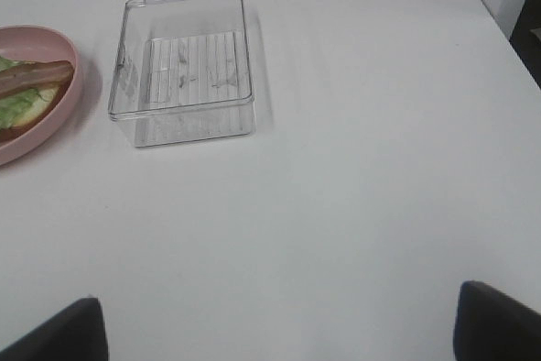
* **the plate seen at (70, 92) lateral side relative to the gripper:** left
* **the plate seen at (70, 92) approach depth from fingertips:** 0.369 m
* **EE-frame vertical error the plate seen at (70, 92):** up 0.012 m
